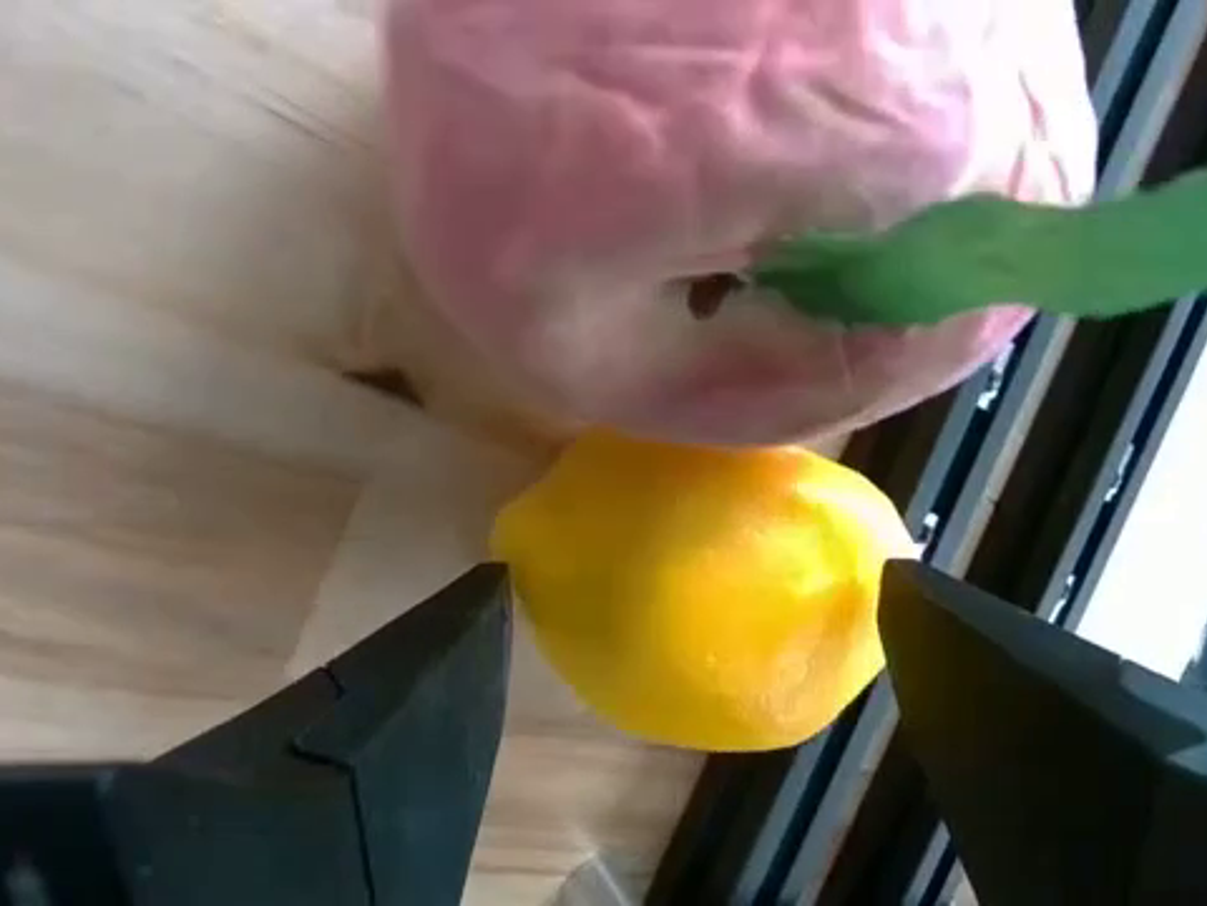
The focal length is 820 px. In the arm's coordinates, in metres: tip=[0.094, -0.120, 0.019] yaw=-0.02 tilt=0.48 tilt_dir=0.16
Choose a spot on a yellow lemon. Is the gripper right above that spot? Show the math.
Yellow lemon: at (697, 617)
Spot straight below the gripper: (710, 590)
Error right in the picture: about -0.006 m
Error up in the picture: about 0.001 m
Picture right, in the arm's axes = (cos(yaw), sin(yaw)) = (cos(-0.02), sin(-0.02)) = (1.000, -0.020)
Picture up, in the arm's axes = (-sin(yaw), cos(yaw)) = (0.020, 1.000)
Move = error right * picture right + error up * picture up = -0.006 * (1.000, -0.020) + 0.001 * (0.020, 1.000) = (-0.006, 0.001) m
Target = tip + move = (0.094, -0.120) + (-0.006, 0.001) = (0.088, -0.119) m
Length of the move = sqrt((-0.006)^2 + 0.001^2) = 0.006 m
Lined up (within 0.02 m)? 0.006 < 0.02, so yes
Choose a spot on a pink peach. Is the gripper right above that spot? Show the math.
Pink peach: at (720, 215)
Spot straight below the gripper: (710, 590)
Error right in the picture: about -0.014 m
Error up in the picture: about 0.048 m
Picture right, in the arm's axes = (cos(yaw), sin(yaw)) = (cos(-0.02), sin(-0.02)) = (1.000, -0.020)
Picture up, in the arm's axes = (-sin(yaw), cos(yaw)) = (0.020, 1.000)
Move = error right * picture right + error up * picture up = -0.014 * (1.000, -0.020) + 0.048 * (0.020, 1.000) = (-0.013, 0.048) m
Target = tip + move = (0.094, -0.120) + (-0.013, 0.048) = (0.081, -0.072) m
Length of the move = sqrt((-0.013)^2 + 0.048^2) = 0.050 m
Lined up (within 0.02 m)? 0.050 >= 0.02, so no
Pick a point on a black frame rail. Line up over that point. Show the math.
Black frame rail: at (994, 527)
Spot straight below the gripper: (710, 590)
Error right in the picture: about 0.090 m
Error up in the picture: about -0.016 m, after correcting for the viewing angle (in raw pixels, the point is above the landing spot)
Picture right, in the arm's axes = (cos(yaw), sin(yaw)) = (cos(-0.02), sin(-0.02)) = (1.000, -0.020)
Picture up, in the arm's axes = (-sin(yaw), cos(yaw)) = (0.020, 1.000)
Move = error right * picture right + error up * picture up = 0.090 * (1.000, -0.020) + (-0.016) * (0.020, 1.000) = (0.090, -0.018) m
Target = tip + move = (0.094, -0.120) + (0.090, -0.018) = (0.184, -0.138) m
Length of the move = sqrt(0.090^2 + (-0.018)^2) = 0.092 m
Already lined up (within 0.02 m)? 0.092 >= 0.02, so no
